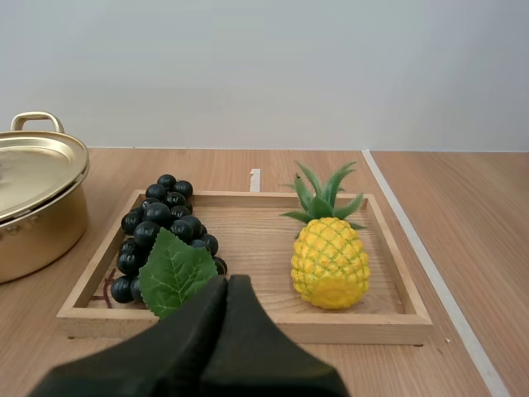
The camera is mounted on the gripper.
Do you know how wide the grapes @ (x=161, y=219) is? approximately 0.020 meters
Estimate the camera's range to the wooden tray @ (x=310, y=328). approximately 0.224 meters
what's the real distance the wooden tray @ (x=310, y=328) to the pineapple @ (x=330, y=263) approximately 0.050 meters
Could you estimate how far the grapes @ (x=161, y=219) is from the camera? approximately 0.250 meters
